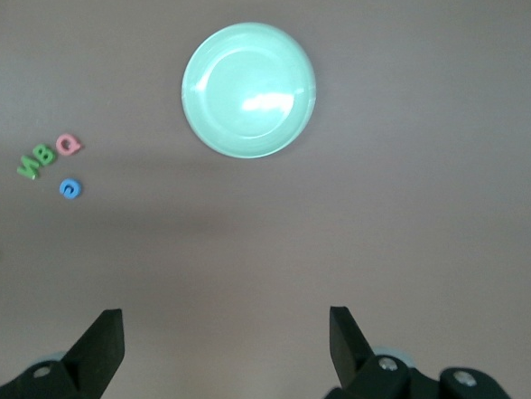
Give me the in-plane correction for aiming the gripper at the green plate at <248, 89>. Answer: Right: 0.013 meters, up: 0.165 meters
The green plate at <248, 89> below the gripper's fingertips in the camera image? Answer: No
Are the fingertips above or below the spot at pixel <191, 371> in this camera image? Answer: Above
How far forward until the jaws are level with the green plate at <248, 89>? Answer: 0.404 meters
